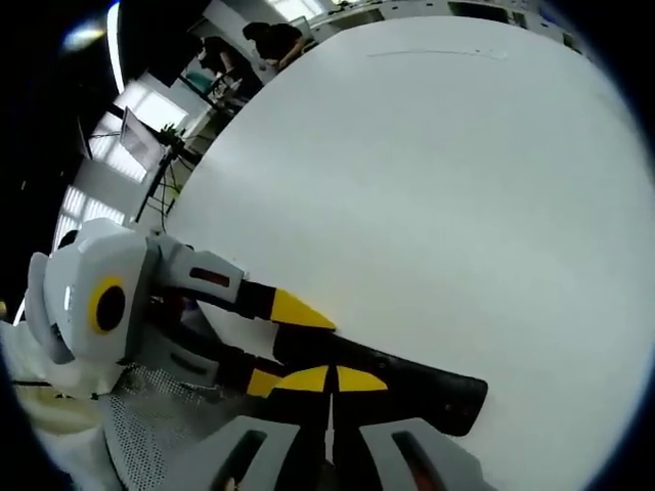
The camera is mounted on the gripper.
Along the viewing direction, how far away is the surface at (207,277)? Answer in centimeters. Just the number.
12.4
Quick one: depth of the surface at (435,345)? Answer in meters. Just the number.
0.115
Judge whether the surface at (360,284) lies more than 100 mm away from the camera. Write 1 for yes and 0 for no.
1
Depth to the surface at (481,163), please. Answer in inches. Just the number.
5.2
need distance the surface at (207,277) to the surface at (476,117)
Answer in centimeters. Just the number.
27.6
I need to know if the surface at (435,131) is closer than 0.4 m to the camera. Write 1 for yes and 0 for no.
1
